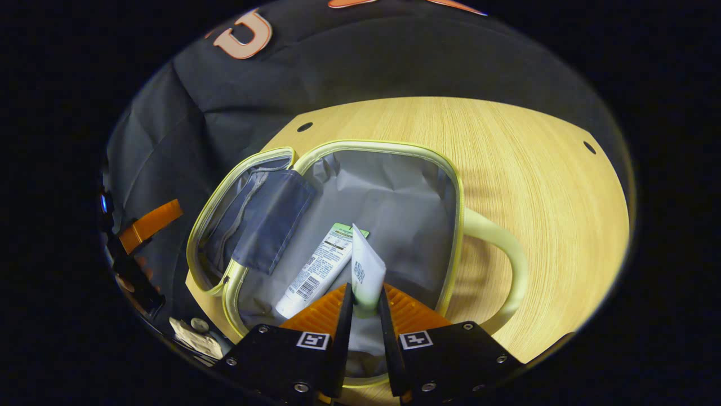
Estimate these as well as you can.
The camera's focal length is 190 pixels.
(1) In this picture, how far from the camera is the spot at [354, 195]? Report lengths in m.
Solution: 0.264 meters.
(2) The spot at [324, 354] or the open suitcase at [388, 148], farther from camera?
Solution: The open suitcase at [388, 148], by depth.
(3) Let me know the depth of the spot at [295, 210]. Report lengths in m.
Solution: Its depth is about 0.245 meters.
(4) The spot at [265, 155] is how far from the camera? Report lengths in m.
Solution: Maybe 0.286 meters.
